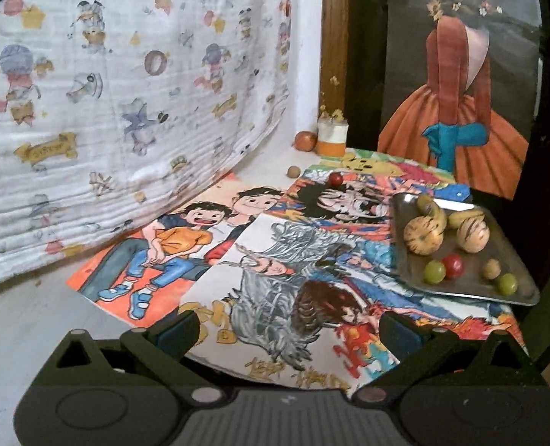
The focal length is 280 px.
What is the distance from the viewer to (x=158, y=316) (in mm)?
238

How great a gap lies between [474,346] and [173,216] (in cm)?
41.2

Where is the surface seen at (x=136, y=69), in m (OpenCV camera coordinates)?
(-0.166, -0.185, 0.271)

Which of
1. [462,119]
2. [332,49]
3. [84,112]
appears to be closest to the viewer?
[84,112]

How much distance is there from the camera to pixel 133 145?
305 mm

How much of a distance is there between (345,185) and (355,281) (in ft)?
1.050

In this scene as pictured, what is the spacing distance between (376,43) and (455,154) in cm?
49.0

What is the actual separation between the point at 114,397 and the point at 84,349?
0.111ft

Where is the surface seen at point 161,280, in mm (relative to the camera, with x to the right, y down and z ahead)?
(-124, 60, 286)

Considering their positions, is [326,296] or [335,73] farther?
[335,73]

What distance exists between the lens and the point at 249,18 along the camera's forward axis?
41.8cm

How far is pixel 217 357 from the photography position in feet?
0.650

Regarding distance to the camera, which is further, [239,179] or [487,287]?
[239,179]

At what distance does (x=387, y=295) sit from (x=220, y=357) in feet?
0.585

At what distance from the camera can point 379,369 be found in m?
0.188

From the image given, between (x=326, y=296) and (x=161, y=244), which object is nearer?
(x=326, y=296)

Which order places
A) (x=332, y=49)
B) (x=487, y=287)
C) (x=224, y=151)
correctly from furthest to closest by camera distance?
(x=332, y=49), (x=224, y=151), (x=487, y=287)

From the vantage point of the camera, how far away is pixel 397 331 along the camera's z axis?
10.6cm

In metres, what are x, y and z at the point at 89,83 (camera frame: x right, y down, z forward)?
(-0.197, -0.152, 0.225)

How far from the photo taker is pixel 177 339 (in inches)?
4.24

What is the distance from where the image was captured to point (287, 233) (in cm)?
37.5

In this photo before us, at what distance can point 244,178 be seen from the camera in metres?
0.588

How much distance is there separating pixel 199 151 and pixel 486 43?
1.007 metres
